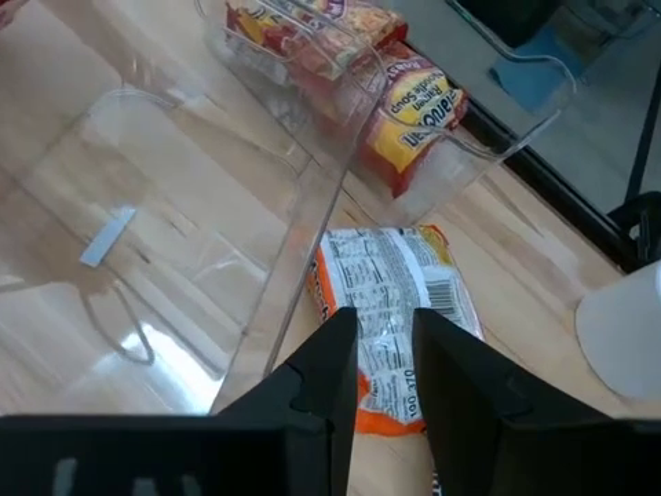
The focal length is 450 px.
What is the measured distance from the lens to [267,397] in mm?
64

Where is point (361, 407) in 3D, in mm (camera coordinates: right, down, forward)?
(17, 89, 247)

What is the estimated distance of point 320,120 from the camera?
0.346 meters

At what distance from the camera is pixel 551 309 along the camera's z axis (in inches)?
14.29

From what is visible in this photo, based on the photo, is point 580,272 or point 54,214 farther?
point 580,272

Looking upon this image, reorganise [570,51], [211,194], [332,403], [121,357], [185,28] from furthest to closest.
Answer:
1. [570,51]
2. [185,28]
3. [211,194]
4. [121,357]
5. [332,403]

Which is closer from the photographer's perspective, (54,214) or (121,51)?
(54,214)

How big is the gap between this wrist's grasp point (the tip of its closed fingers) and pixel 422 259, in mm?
190

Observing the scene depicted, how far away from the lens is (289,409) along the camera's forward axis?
60 millimetres

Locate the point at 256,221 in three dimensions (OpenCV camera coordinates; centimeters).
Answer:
(-4.9, -1.8, 29.7)

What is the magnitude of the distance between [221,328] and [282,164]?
5.30 inches

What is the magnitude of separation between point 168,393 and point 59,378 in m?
0.050

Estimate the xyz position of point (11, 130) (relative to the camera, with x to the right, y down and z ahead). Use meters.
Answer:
(-0.188, -0.069, 0.262)

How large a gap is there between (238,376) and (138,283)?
0.076m

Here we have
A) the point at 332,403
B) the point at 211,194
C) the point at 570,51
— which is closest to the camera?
the point at 332,403

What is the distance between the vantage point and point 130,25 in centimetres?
33.7

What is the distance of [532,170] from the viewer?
0.430m

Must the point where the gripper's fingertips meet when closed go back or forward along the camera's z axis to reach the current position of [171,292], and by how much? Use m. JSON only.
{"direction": "forward", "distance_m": 0.143}

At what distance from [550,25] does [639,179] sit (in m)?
0.917

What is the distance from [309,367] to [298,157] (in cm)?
28.0

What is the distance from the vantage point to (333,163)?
349 millimetres

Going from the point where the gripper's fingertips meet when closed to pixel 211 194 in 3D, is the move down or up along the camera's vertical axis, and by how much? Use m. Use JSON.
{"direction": "up", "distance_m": 0.054}

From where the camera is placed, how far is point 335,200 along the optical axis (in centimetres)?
32.9

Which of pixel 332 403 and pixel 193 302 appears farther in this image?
pixel 193 302

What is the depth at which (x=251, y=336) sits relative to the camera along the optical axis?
0.257 metres

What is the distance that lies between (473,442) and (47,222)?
252mm

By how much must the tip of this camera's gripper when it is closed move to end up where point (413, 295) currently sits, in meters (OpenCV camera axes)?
(0.040, 0.011, 0.166)
